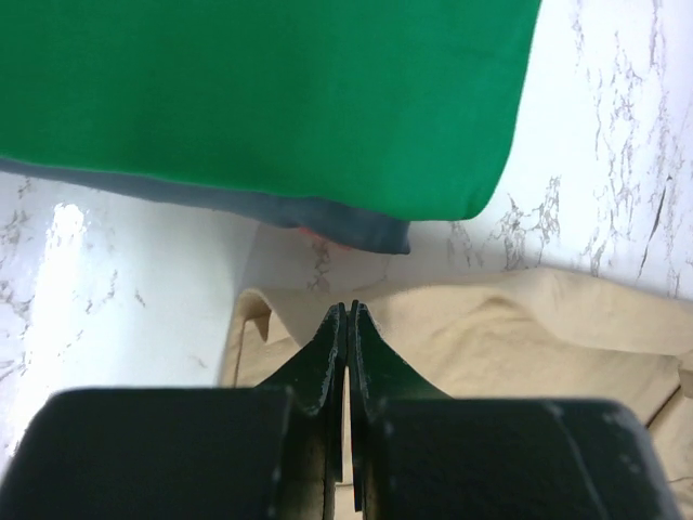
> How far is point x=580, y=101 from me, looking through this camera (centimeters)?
About 32.2 cm.
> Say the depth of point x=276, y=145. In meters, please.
About 0.149 m.
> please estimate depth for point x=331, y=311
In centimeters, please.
About 13.7 cm.
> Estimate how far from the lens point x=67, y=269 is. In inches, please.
About 7.3 in.
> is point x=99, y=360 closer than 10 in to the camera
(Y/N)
Y.
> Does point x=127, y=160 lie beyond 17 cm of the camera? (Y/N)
N.
